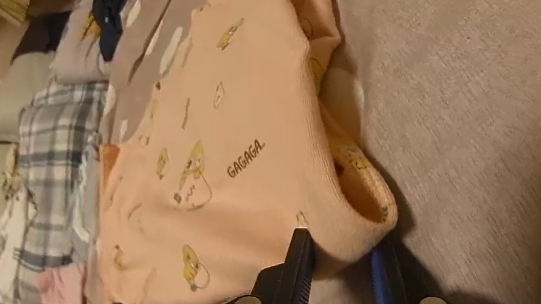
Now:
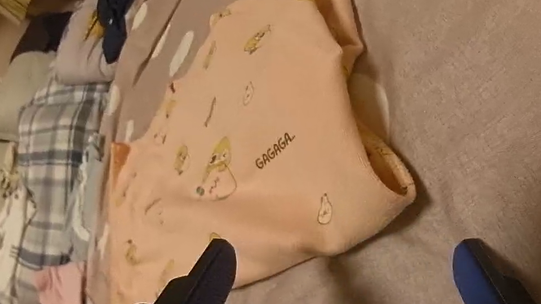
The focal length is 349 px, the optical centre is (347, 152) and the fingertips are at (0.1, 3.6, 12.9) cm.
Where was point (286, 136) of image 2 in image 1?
[256, 143]
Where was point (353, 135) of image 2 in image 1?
[321, 145]
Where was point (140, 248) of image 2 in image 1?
[126, 254]
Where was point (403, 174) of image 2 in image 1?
[382, 191]
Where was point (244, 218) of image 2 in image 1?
[218, 231]
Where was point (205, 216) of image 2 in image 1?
[181, 226]
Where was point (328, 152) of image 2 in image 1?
[296, 163]
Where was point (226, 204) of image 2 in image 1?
[201, 214]
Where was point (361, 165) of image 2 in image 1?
[329, 181]
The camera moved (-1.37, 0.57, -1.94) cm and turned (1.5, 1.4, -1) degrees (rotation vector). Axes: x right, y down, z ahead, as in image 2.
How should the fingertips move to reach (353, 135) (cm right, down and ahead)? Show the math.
In image 1: (321, 145)
Lens distortion: small
Corrected for the turn = (321, 145) rotated by (-1.5, -1.4, 1) degrees = (312, 154)
Parallax in x = 312 - 353 = -41 px
Pixels from centre = 312 - 347 = -35 px
Depth = (focal length * move right - pixels from centre * move ahead) / parallax = (349 * (-1.37) - (-35) * (-1.94)) / (-41) = (-478.13 - 67.9) / (-41) = -546.03 / (-41) = 13.3 cm
Right of the camera = (x - centre x) * depth / focal length = (353 - 347) * 13.3 / 349 = 0.2 cm
Down from the camera = (y - centre y) * depth / focal length = (135 - 152) * 13.3 / 349 = -0.6 cm
From the fingertips = (right, down, depth) - fingertips = (0.2, -0.6, 13.3) - (0.1, 3.6, 12.9) = (0.1, -4.2, 0.4) cm
Is that point where the fingertips would close? no
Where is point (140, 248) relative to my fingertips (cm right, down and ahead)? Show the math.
In image 1: (126, 254)
Lens distortion: too large to triangulate
Depth by eye: about 25.9 cm
Right of the camera: about -18.2 cm
Down from the camera: about 8.5 cm
From the fingertips = (right, down, depth) - fingertips = (-18.2, 8.5, 25.9) - (0.1, 3.6, 12.9) = (-18.3, 4.9, 13.0) cm
Is that point where the fingertips would close? no
